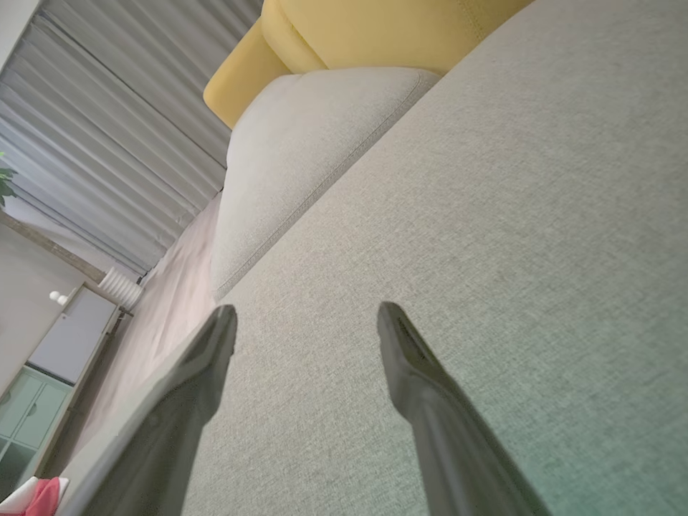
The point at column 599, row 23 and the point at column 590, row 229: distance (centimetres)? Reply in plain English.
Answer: Straight-line distance, the point at column 599, row 23 to the point at column 590, row 229: 19.4 cm.
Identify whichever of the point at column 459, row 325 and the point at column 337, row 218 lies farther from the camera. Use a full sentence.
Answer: Of the point at column 459, row 325 and the point at column 337, row 218, the camera is farther from the point at column 337, row 218.
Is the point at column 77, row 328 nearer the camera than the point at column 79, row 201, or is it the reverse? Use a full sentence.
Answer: Looking at the point at column 77, row 328 and the point at column 79, row 201, the camera sits closer to the point at column 77, row 328.
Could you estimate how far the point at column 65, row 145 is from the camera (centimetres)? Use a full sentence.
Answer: In this image, the depth of the point at column 65, row 145 is roughly 310.7 cm.
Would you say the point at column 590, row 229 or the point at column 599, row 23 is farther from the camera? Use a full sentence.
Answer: Comparing the point at column 590, row 229 with the point at column 599, row 23, the object at greater depth is the point at column 599, row 23.
